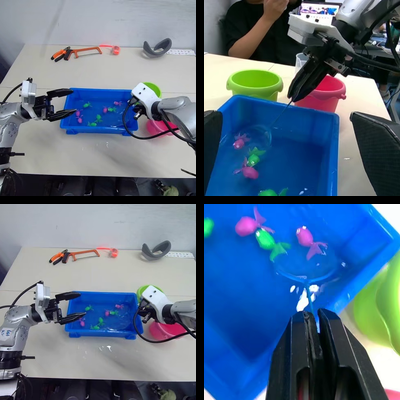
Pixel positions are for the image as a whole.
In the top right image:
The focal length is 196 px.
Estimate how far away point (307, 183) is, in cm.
27.4
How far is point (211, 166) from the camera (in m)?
0.081
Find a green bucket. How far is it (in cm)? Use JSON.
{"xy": [254, 83], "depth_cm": 47.4}
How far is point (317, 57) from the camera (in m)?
0.263
